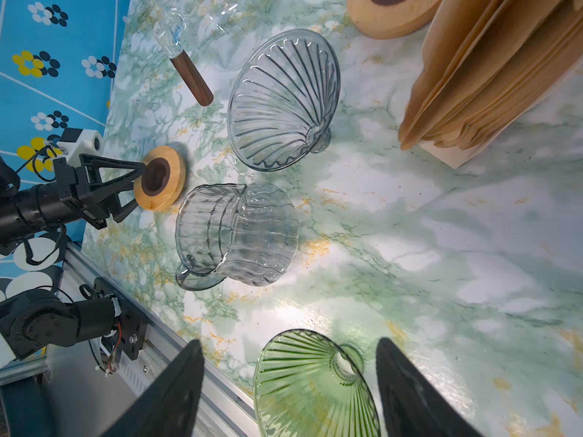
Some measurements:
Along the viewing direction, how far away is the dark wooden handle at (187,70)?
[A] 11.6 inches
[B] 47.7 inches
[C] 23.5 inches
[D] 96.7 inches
A
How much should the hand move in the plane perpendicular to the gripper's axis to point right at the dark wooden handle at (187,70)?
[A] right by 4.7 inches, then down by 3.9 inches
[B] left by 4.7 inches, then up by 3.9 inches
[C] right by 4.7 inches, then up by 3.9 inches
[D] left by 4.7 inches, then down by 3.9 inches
B
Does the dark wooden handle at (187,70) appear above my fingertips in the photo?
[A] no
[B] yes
B
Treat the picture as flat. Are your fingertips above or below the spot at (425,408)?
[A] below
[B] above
B
